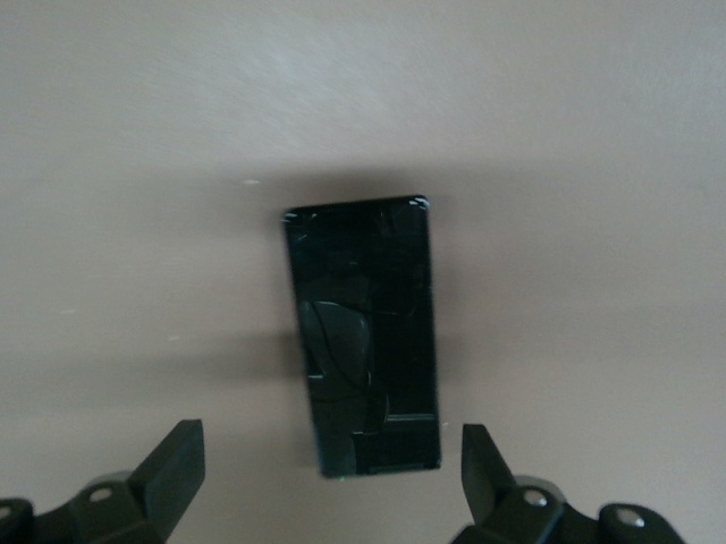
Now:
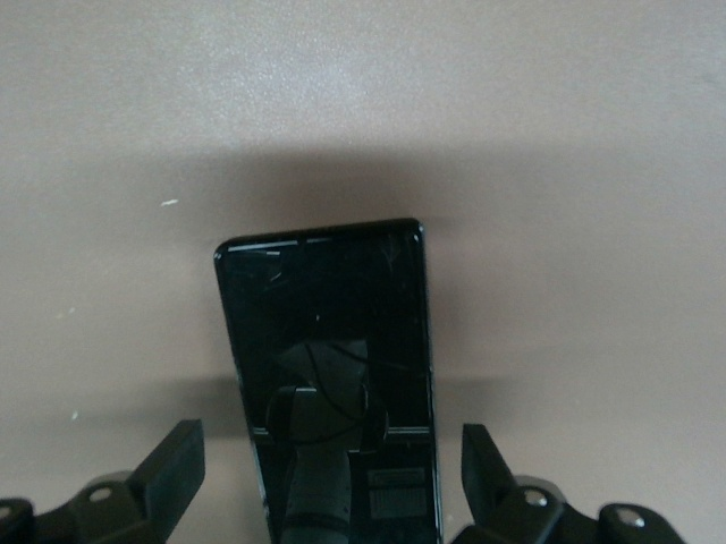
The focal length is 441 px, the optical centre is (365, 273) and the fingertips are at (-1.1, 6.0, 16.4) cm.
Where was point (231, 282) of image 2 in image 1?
[296, 239]
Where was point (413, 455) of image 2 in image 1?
[420, 391]
